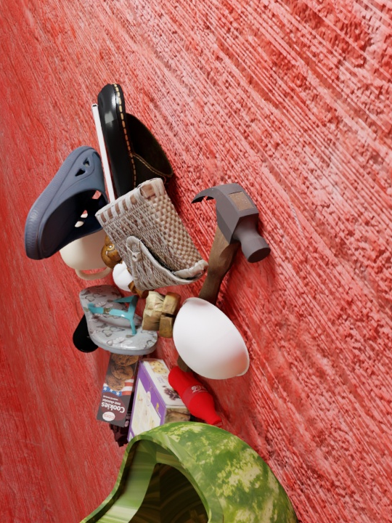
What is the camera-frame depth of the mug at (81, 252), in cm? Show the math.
Edges: (59, 254), (106, 235)
True size across the line of sight ~ 8.6 cm
Apparent size = sqrt((106 - 59)**2 + (254 - 235)**2) = 51 px
Focal length ~ 670 px
Depth = focal length * true size / apparent size = 670 * 8.6 / 51 = 113.0 cm
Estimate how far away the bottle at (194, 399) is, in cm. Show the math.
Edges: (174, 366), (217, 425)
True size across the line of sight ~ 9.7 cm
Apparent size = sqrt((217 - 174)**2 + (425 - 366)**2) = 73 px
Depth = focal length * true size / apparent size = 670 * 9.7 / 73 = 89.0 cm
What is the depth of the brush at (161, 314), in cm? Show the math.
Edges: (170, 292), (161, 336)
True size across the line of sight ~ 5.9 cm
Apparent size = sqrt((170 - 161)**2 + (336 - 292)**2) = 45 px
Depth = focal length * true size / apparent size = 670 * 5.9 / 45 = 87.8 cm
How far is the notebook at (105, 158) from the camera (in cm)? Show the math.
Edges: (94, 103), (112, 201)
True size across the line of sight ~ 15.2 cm
Apparent size = sqrt((112 - 94)**2 + (201 - 103)**2) = 100 px
Depth = focal length * true size / apparent size = 670 * 15.2 / 100 = 101.8 cm
